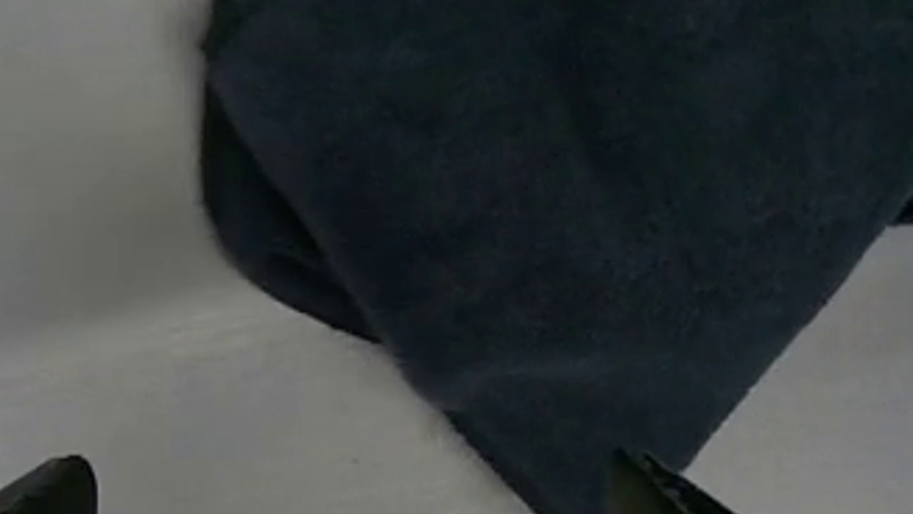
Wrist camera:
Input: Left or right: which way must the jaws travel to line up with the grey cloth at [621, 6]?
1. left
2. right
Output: 2
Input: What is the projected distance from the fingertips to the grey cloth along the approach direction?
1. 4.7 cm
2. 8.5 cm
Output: 2
